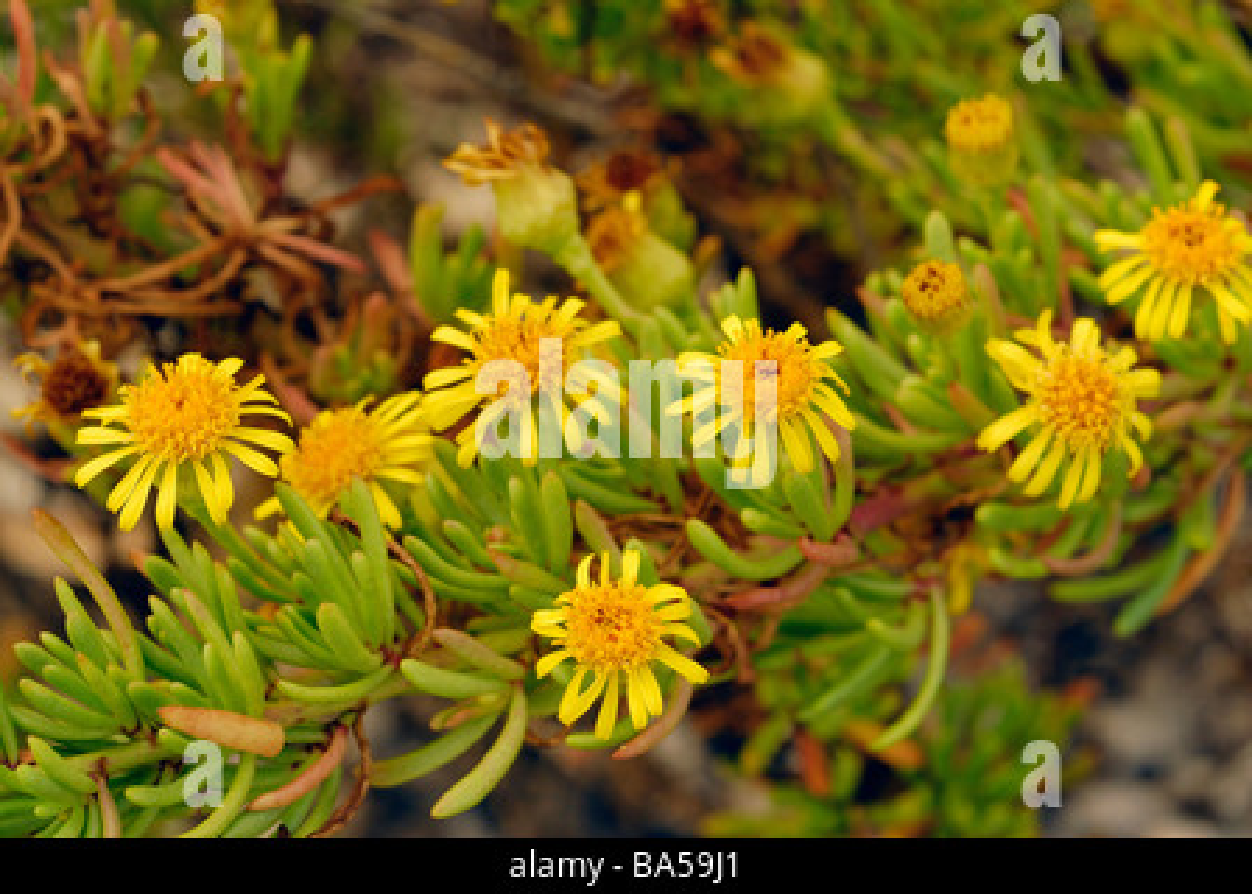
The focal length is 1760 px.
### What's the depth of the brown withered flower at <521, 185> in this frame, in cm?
21.7 centimeters

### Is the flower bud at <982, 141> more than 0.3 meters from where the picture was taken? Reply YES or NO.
NO

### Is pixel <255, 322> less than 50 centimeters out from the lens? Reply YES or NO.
YES

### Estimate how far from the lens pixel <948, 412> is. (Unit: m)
0.208 meters

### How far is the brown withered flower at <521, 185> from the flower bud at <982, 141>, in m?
0.061 meters

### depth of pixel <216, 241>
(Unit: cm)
23.8 centimeters

